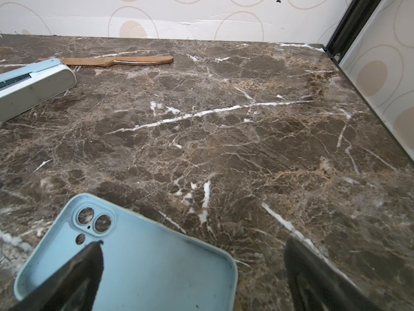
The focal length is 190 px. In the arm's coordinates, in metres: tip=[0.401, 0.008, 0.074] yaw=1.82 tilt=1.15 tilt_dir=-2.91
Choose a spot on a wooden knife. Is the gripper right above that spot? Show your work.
Wooden knife: at (118, 61)
Where the gripper would land: (190, 267)
Error right in the picture ≈ -0.115 m
Error up in the picture ≈ 0.265 m
Picture right, in the arm's axes = (cos(yaw), sin(yaw)) = (cos(1.82), sin(1.82)) = (-0.247, 0.969)
Picture up, in the arm's axes = (-sin(yaw), cos(yaw)) = (-0.969, -0.247)
Move = error right · picture right + error up · picture up = -0.115 · (-0.247, 0.969) + 0.265 · (-0.969, -0.247) = (-0.228, -0.177) m
Target = tip + move = (0.401, 0.008) + (-0.228, -0.177) = (0.173, -0.169) m
Distance to move = √((-0.228)² + (-0.177)²) = 0.289 m
Lined up (within 0.02 m)? 0.289 ≥ 0.02, so no
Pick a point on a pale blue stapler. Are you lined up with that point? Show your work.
Pale blue stapler: at (23, 89)
Where the gripper would land: (190, 267)
Error right in the picture ≈ -0.199 m
Error up in the picture ≈ 0.168 m
Picture right, in the arm's axes = (cos(yaw), sin(yaw)) = (cos(1.82), sin(1.82)) = (-0.247, 0.969)
Picture up, in the arm's axes = (-sin(yaw), cos(yaw)) = (-0.969, -0.247)
Move = error right · picture right + error up · picture up = -0.199 · (-0.247, 0.969) + 0.168 · (-0.969, -0.247) = (-0.114, -0.234) m
Target = tip + move = (0.401, 0.008) + (-0.114, -0.234) = (0.287, -0.226) m
Distance to move = √((-0.114)² + (-0.234)²) = 0.260 m
Lined up (within 0.02 m)? 0.260 ≥ 0.02, so no
